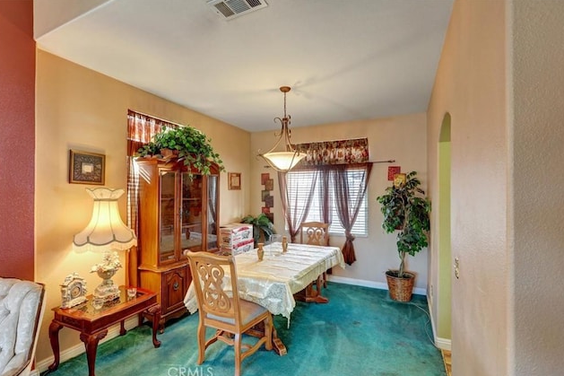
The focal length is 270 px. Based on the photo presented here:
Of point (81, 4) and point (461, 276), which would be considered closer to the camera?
point (461, 276)

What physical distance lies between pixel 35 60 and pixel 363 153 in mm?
3920

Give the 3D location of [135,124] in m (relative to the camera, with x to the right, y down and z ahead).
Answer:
(-1.65, -0.72, 3.07)

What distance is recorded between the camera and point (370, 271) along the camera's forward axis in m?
4.25

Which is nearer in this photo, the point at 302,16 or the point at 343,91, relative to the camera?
the point at 302,16

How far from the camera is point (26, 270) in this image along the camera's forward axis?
2144mm

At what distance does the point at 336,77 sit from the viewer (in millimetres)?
2760

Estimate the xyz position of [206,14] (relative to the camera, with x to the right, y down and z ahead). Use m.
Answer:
(-0.50, -1.15, 1.82)

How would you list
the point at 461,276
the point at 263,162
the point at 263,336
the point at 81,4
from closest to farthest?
the point at 461,276 < the point at 81,4 < the point at 263,336 < the point at 263,162

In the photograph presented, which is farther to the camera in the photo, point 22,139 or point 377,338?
point 377,338

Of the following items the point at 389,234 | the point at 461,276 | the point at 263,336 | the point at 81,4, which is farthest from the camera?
the point at 389,234

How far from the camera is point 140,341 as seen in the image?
268 cm

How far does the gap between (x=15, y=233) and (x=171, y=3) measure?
207 centimetres

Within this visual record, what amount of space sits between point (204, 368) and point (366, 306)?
7.04ft

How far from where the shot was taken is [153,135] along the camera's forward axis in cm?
326

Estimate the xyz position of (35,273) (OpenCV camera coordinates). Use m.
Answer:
(-2.03, 0.70, 2.23)

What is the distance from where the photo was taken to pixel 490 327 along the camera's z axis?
101cm

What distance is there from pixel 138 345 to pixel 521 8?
345 centimetres

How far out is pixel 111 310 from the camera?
87.0 inches

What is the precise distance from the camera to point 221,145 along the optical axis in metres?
4.46

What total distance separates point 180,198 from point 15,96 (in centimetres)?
159

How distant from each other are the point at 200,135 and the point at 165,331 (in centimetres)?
216

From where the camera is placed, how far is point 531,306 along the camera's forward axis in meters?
0.81
